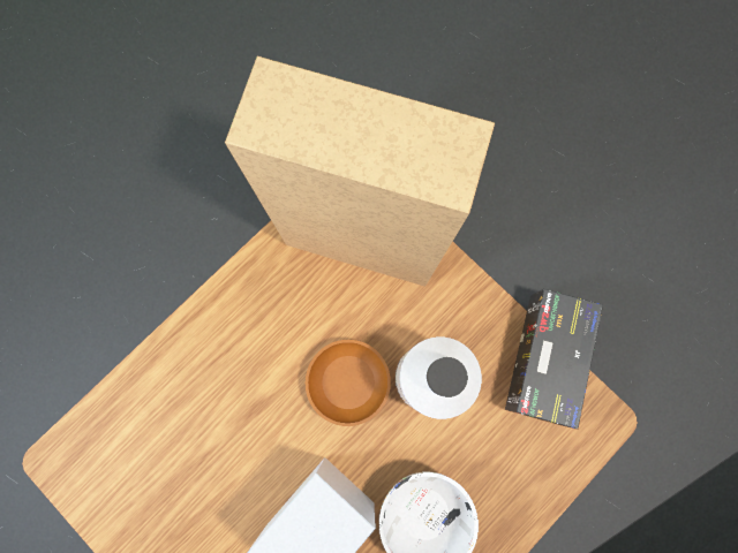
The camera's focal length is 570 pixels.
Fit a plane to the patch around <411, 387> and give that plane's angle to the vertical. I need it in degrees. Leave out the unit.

36

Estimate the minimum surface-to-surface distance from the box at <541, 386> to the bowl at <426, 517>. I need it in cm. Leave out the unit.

8.1

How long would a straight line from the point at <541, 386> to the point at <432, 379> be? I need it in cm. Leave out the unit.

13.9

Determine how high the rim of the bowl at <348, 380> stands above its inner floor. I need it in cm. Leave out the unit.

1.6

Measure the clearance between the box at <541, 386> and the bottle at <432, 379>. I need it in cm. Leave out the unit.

4.5

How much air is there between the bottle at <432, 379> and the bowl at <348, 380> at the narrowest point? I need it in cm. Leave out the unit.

0.6

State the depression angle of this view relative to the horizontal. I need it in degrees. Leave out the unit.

80

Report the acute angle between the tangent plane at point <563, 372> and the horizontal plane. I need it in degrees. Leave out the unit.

0

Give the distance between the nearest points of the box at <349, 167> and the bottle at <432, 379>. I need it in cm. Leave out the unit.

5.7

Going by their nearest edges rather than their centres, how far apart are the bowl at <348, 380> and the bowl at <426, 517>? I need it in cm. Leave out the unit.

5.9

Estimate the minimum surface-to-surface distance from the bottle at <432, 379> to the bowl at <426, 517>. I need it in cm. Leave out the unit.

4.9

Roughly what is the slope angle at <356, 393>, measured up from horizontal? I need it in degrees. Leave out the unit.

0

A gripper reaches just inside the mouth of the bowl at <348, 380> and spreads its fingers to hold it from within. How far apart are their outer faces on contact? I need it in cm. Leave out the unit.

7.5

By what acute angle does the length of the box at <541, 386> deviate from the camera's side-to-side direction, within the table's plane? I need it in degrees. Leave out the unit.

75

